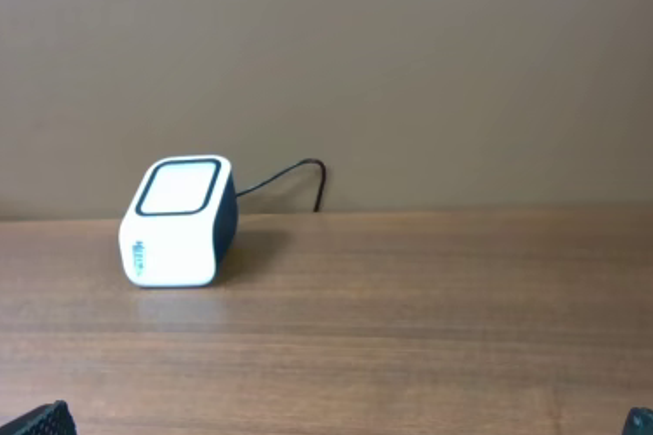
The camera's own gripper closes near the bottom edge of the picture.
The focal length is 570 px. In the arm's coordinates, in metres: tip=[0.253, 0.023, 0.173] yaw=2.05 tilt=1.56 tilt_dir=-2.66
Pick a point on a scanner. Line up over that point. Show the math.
Scanner: pixel (176, 223)
Where the gripper would land: below the image
Gap right in the image ~ -0.165 m
Gap up in the image ~ 0.388 m
Image right, in the arm's axes = (cos(yaw), sin(yaw)) = (cos(2.05), sin(2.05)) = (-0.461, 0.887)
Image up, in the arm's axes = (-sin(yaw), cos(yaw)) = (-0.887, -0.461)
Move = gap right * image right + gap up * image up = -0.165 * (-0.461, 0.887) + 0.388 * (-0.887, -0.461) = (-0.268, -0.325) m
Goal = tip + move = (0.253, 0.023) + (-0.268, -0.325) = (-0.015, -0.302) m
Distance to move = sqrt((-0.268)**2 + (-0.325)**2) = 0.421 m
Already lined up (within 0.02 m)? 0.421 >= 0.02, so no
